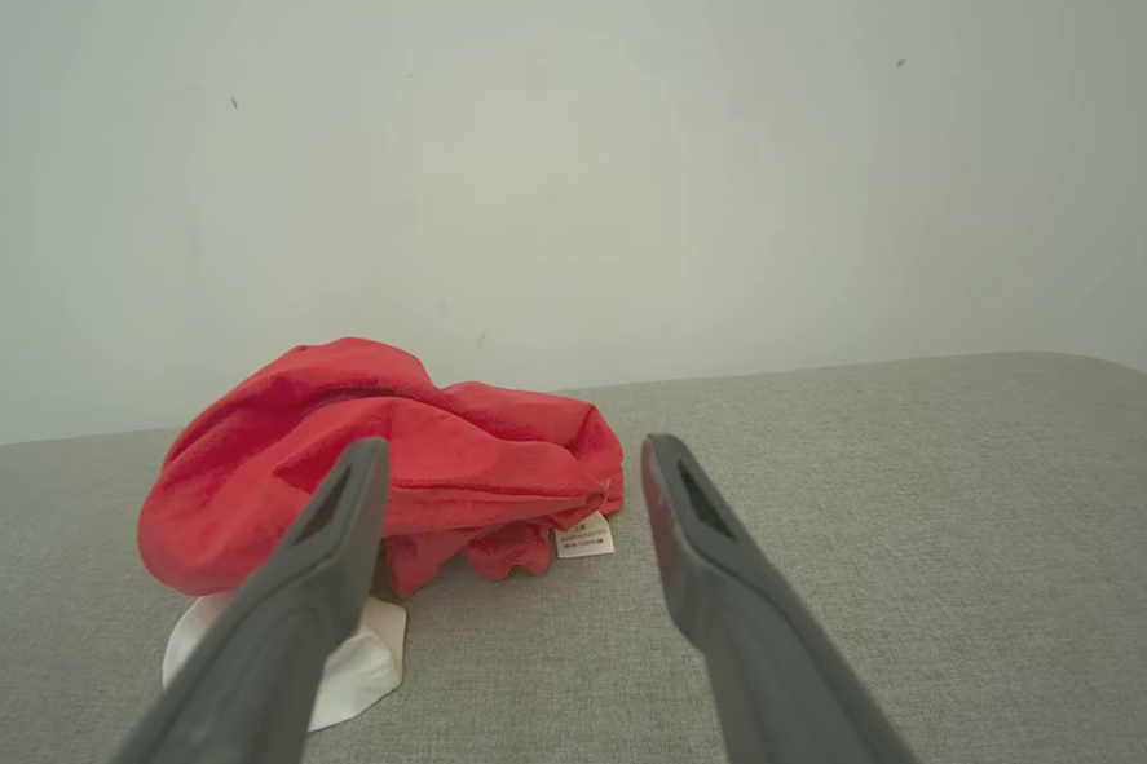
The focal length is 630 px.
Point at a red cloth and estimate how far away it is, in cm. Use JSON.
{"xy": [504, 456], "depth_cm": 23.9}
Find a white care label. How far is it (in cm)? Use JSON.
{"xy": [585, 541], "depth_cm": 29.7}
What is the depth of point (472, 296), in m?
0.624
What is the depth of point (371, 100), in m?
0.554
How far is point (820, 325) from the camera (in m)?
0.608
